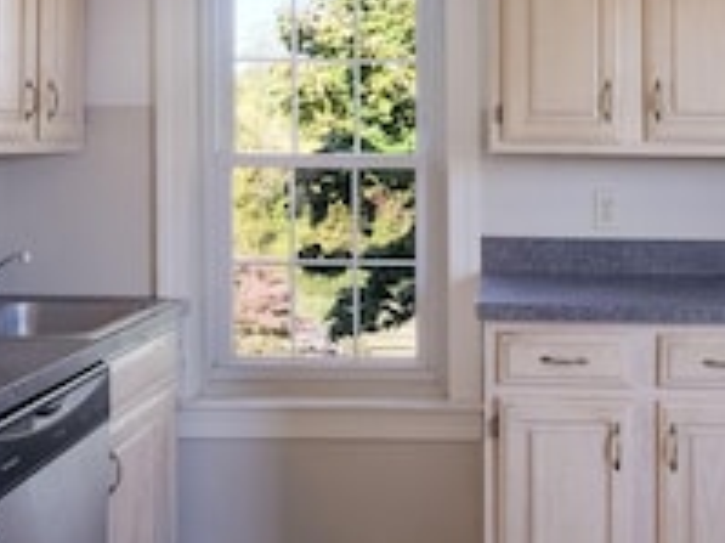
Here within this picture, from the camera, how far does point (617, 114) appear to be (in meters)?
3.20

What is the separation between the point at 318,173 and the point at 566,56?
0.88m

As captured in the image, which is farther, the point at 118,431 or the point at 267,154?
the point at 267,154

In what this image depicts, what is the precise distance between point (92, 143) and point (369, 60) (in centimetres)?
88

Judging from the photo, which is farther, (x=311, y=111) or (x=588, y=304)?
(x=311, y=111)

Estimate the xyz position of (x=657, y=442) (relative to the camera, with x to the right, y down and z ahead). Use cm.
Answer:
(71, 41, 289)

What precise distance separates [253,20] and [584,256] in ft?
4.06

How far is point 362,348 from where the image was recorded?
12.2 feet

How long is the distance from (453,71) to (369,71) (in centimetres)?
28

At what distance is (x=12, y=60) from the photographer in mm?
2983

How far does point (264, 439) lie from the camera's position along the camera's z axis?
3610 mm

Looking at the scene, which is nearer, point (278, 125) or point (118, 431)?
point (118, 431)

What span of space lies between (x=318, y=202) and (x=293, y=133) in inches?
9.0

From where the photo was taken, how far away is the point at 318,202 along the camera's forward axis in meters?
3.69

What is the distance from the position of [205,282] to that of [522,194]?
999 millimetres

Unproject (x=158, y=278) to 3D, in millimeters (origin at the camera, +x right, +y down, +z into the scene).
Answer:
(-616, 21, 3580)

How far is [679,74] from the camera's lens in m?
3.19

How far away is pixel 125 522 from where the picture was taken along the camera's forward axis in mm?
2945

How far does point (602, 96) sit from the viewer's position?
320cm

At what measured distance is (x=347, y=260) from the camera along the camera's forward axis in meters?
3.70

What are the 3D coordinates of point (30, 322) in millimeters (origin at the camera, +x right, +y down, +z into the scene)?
(-917, 140, 3276)
